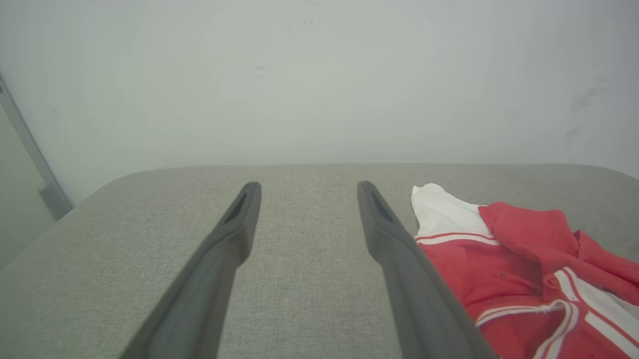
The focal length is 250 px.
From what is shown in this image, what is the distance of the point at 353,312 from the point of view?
0.22 meters

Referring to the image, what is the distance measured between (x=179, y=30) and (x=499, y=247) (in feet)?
2.14

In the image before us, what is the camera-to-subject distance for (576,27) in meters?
0.52

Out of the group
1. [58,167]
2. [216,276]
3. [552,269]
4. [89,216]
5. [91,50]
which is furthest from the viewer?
[58,167]

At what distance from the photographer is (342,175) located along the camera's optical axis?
0.44m

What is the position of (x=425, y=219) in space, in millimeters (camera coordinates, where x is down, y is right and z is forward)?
(61, 139, 312)

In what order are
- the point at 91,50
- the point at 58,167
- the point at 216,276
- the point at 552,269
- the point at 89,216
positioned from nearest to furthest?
the point at 216,276 < the point at 552,269 < the point at 89,216 < the point at 91,50 < the point at 58,167

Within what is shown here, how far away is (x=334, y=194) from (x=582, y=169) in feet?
1.83

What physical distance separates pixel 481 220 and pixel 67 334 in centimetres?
44.8

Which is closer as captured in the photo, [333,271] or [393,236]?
[393,236]

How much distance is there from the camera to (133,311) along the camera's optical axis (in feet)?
0.72

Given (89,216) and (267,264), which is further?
(89,216)

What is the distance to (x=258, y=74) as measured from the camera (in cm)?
54.3

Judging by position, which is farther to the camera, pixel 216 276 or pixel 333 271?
pixel 333 271

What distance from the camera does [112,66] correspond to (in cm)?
51.8

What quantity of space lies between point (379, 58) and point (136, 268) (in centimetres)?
56.2

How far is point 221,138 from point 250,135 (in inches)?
2.91

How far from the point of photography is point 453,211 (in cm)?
31.7

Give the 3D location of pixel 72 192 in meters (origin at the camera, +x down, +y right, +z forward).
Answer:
(0.060, -0.699, 0.676)

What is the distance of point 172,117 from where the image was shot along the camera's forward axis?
58.2cm

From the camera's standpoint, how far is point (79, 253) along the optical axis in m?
0.28

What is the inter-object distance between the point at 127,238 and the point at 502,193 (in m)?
0.55

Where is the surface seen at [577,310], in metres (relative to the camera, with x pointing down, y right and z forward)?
(0.092, 0.173, 0.149)
